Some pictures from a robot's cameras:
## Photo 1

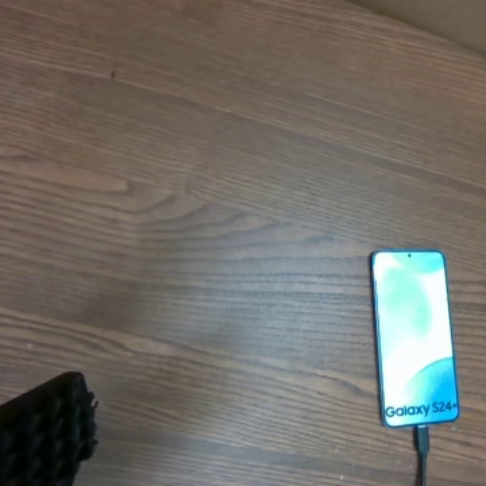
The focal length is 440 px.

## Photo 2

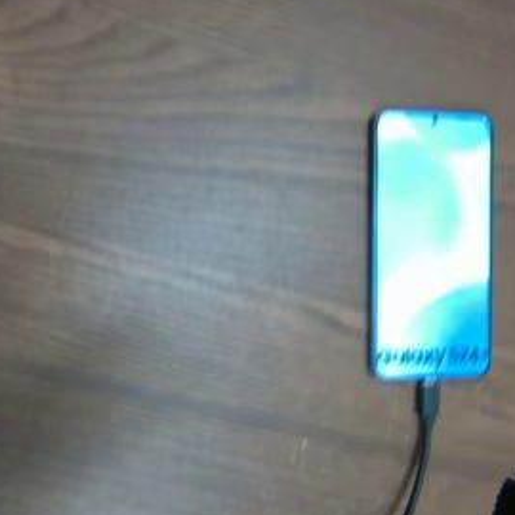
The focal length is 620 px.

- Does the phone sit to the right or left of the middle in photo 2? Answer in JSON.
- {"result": "right"}
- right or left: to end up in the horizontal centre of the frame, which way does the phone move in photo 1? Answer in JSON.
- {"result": "left"}
